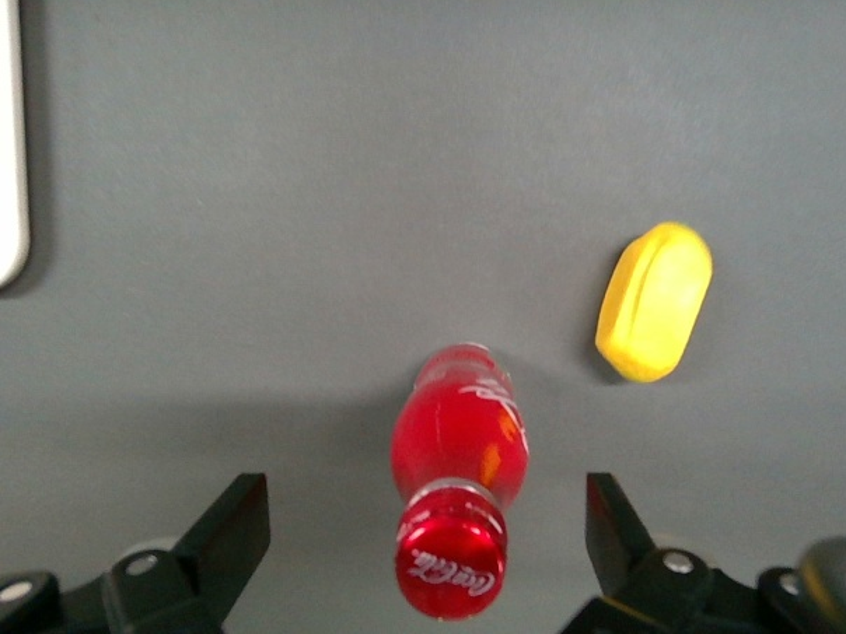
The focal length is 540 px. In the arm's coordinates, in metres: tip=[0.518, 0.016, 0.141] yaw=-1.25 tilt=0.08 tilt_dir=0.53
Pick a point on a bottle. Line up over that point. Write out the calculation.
Bottle: pixel (458, 438)
Spot straight below the gripper: (420, 484)
Gap right in the image: about 0.010 m
Gap up in the image: about 0.006 m
Image right, in the arm's axes = (cos(yaw), sin(yaw)) = (cos(-1.25), sin(-1.25)) = (0.315, -0.949)
Image up, in the arm's axes = (-sin(yaw), cos(yaw)) = (0.949, 0.315)
Move = gap right * image right + gap up * image up = 0.010 * (0.315, -0.949) + 0.006 * (0.949, 0.315) = (0.009, -0.008) m
New position = tip + move = (0.518, 0.016) + (0.009, -0.008) = (0.527, 0.008) m
Distance to move = sqrt(0.009^2 + (-0.008)^2) = 0.012 m
Lined up before the move (within 0.02 m)? 0.012 < 0.02, so yes
